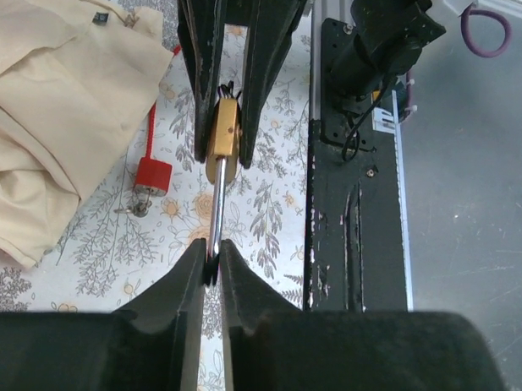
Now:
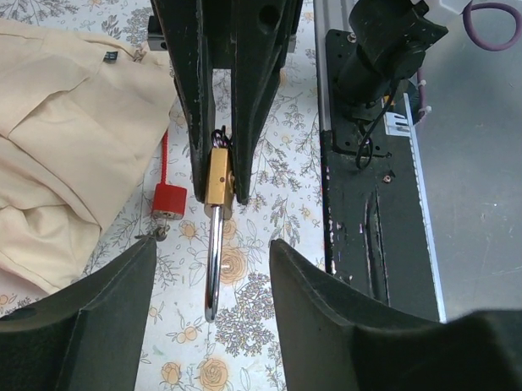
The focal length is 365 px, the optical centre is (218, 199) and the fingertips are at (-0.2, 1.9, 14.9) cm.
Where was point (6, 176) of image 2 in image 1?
out of view
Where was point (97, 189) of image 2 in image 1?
[79, 157]
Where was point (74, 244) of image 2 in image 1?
[50, 213]
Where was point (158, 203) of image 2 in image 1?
[141, 178]
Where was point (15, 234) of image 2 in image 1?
out of view
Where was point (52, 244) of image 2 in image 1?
[26, 211]
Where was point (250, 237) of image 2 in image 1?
[232, 220]
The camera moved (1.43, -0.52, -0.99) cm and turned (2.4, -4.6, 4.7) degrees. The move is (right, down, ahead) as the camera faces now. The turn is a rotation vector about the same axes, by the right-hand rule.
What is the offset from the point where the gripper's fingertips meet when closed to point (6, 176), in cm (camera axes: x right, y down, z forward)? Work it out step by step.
Same point in image 1: out of view, so can't triangulate
Depth ≈ 30.3 cm
Right of the camera ≈ -17.8 cm
Down from the camera ≈ -1.9 cm
From the fingertips = (right, down, depth) − fingertips = (-17.8, -1.9, 30.3) − (-0.2, 1.9, 14.9) = (-17.6, -3.8, 15.4) cm
Between the fingers? no
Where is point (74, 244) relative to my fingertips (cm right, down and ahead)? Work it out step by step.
Same point in image 1: (50, 213)
Lens distortion: small
With the camera's turn undone = (50, 213) rotated by (-2.4, 4.6, -4.7) degrees = (86, 240)
Parallax in x = 86 − 74 = 12 px
Pixels from centre = 86 − 218 = -132 px
Depth = (focal length × move right − pixels from centre × move ahead) / parallax = (365 × 1.43 − (-132) × (-0.99)) / 12 = (521.95 − 130.68) / 12 = 391.27 / 12 = 32.6 cm
Right of the camera ≈ -13.0 cm
Down from the camera ≈ 4.1 cm
From the fingertips = (right, down, depth) − fingertips = (-13.0, 4.1, 32.6) − (-0.2, 1.9, 14.9) = (-12.8, 2.2, 17.7) cm
Between the fingers? no
